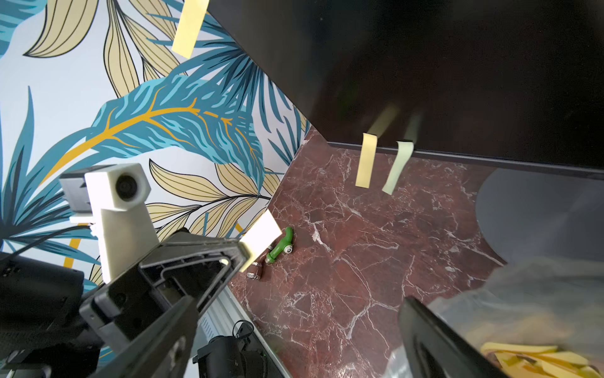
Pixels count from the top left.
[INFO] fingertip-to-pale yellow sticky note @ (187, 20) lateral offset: 4.5 inches left
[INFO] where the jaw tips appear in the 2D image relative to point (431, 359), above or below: above
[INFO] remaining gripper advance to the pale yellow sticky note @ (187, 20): 8.0 inches
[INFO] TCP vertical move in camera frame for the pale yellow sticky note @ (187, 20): up
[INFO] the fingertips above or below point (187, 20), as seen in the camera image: below
